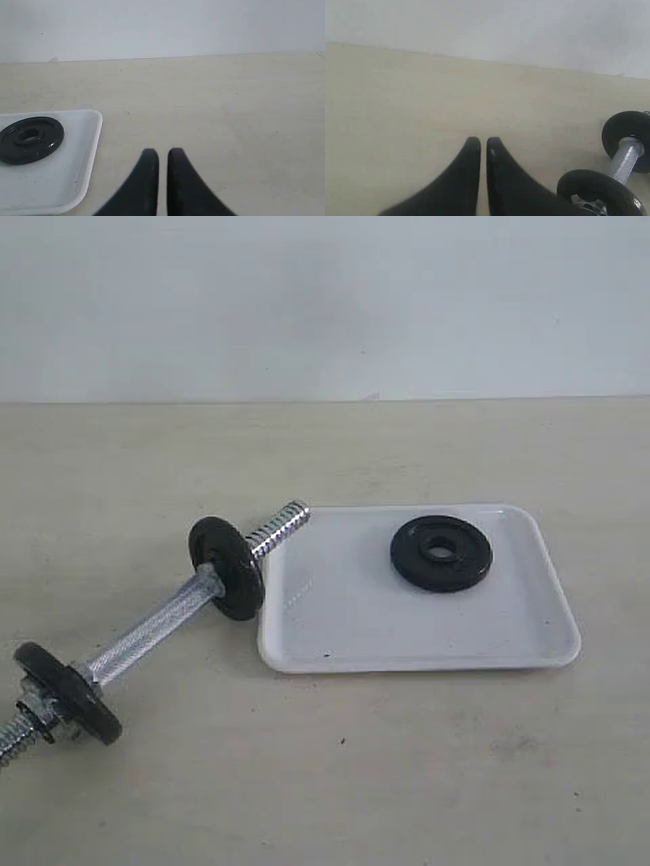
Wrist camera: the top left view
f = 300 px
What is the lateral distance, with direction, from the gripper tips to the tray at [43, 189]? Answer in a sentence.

My estimate is 14.2 centimetres to the left.

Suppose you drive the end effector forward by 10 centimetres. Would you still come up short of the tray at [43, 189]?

yes

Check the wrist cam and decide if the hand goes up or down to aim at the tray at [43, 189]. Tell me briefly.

Needs to go down.

